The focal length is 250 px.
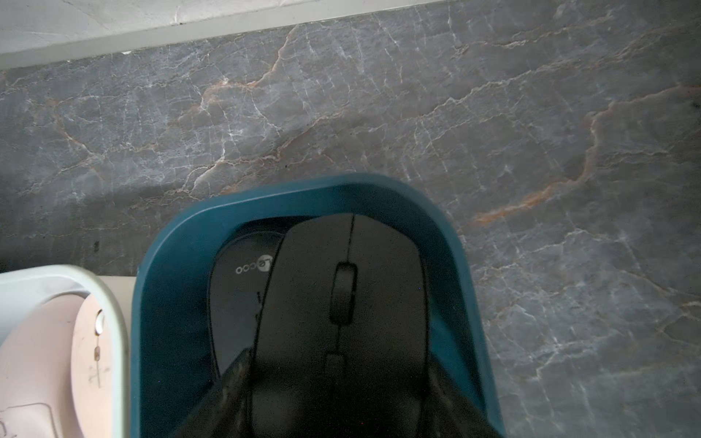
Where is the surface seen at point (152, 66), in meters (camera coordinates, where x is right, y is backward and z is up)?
(-0.169, -0.224, 0.130)

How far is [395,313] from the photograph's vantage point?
0.075 metres

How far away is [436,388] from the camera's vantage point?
6.6cm

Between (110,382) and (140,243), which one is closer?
(110,382)

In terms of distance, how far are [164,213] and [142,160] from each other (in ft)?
0.168

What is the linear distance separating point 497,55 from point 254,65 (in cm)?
19.4

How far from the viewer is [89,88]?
9.05 inches

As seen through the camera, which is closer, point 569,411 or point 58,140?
point 569,411

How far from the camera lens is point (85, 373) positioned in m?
0.161

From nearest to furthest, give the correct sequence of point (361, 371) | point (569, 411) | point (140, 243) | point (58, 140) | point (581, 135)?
point (361, 371) < point (569, 411) < point (581, 135) < point (140, 243) < point (58, 140)

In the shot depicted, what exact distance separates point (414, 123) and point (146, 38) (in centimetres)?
26.7

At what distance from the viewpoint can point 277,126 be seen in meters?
0.200

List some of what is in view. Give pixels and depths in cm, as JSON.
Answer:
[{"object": "black mouse", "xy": [341, 296], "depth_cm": 7.4}]

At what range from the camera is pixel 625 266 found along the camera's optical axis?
156 millimetres

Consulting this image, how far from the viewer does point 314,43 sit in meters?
0.207

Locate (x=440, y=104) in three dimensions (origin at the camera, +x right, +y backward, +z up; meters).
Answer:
(0.079, -0.186, 0.081)

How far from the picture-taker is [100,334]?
0.537ft

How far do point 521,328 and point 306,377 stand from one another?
0.518ft
